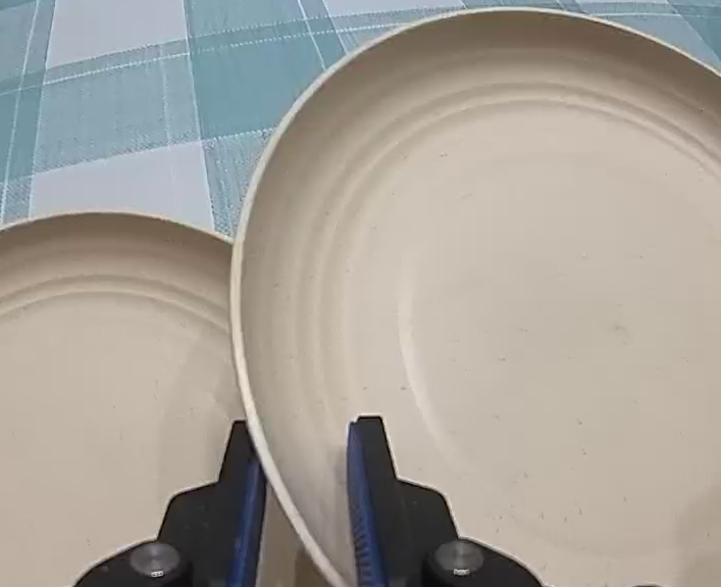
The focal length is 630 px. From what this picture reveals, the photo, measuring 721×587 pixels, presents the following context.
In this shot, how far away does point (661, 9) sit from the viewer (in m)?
0.339

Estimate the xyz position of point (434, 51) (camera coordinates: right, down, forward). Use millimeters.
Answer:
(23, -71, 175)

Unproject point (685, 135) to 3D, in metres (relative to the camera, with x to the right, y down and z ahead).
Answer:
(0.112, -0.053, 0.189)

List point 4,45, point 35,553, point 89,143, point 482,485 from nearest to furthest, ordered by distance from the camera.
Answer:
point 482,485 → point 35,553 → point 89,143 → point 4,45

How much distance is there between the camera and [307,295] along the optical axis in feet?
0.486

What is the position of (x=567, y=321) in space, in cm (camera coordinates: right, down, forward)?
(5.5, 0.8, 16.1)

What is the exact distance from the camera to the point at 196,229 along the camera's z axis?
0.197 metres

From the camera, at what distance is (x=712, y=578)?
0.438 ft

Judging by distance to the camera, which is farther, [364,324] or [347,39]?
[347,39]

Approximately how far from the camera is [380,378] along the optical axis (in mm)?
148

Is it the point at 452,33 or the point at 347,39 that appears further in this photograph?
the point at 347,39

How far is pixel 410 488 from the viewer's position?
98 mm

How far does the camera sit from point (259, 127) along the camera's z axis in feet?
0.853

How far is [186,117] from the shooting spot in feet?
0.857

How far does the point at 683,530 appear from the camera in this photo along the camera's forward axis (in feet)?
0.465

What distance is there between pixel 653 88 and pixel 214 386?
0.177m

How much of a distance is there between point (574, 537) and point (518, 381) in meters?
0.042

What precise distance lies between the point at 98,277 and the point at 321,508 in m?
0.128

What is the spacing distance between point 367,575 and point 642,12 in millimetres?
372

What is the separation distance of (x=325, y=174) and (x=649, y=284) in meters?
0.098

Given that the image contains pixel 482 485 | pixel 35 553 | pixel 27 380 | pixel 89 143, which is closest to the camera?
pixel 482 485

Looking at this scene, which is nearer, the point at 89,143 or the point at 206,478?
the point at 206,478

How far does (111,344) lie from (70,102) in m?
0.138
